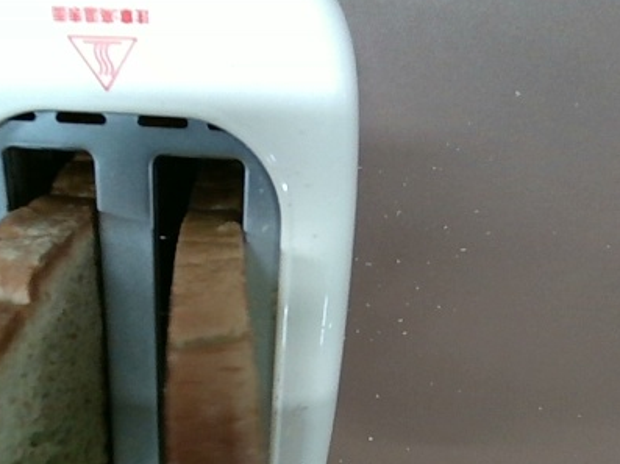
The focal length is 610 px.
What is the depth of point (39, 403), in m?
0.141
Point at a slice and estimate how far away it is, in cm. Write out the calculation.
Pixel: (216, 450)
Opposite edges: (164, 403), (258, 402)
Size in the image = √((258 − 164)² + (403 − 402)²) = 94 px
True size ≈ 1.9 cm
Distance = focal length × true size / size in the image = 610 × 1.9 / 94 = 12.3 cm
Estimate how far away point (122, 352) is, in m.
0.184
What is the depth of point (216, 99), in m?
0.152
